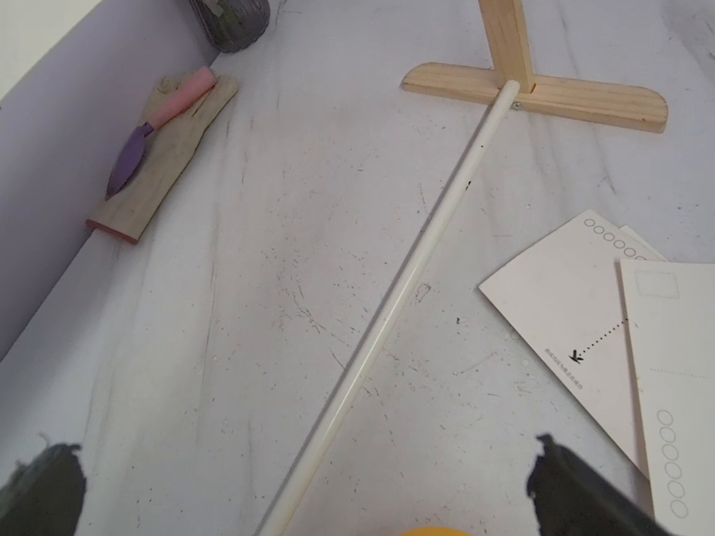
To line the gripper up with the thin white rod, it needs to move 19 millimeters left.
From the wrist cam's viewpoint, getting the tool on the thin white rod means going down.
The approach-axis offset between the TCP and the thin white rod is 127 millimeters.
